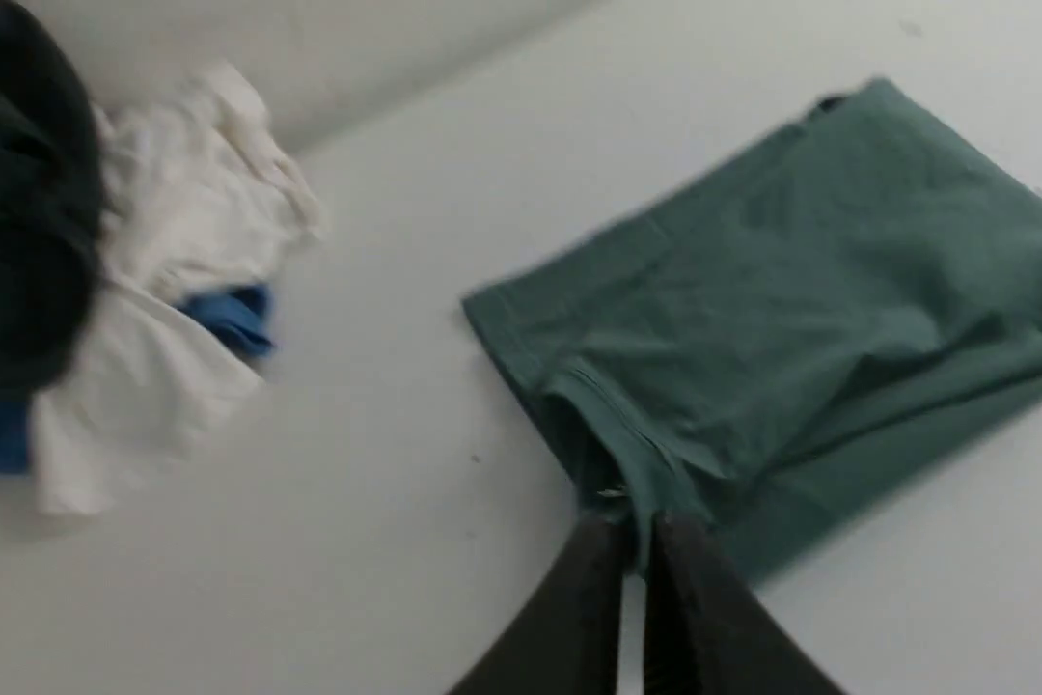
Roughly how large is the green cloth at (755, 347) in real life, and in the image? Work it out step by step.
Actual size ≈ 31.5 cm
Edges: (566, 467), (1017, 182)
Size in pixels = sqrt((1017 - 566)^2 + (467 - 182)^2) = 534 px
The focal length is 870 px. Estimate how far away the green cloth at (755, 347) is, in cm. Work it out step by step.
Depth = focal length * actual size / size in pixels = 870 * 31.5 / 534 = 51.3 cm
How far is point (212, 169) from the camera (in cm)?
58.7
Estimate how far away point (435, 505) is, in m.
0.49
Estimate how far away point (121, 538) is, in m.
0.51
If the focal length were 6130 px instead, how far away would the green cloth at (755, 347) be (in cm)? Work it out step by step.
Depth = focal length * actual size / size in pixels = 6130 * 31.5 / 534 = 361.6 cm
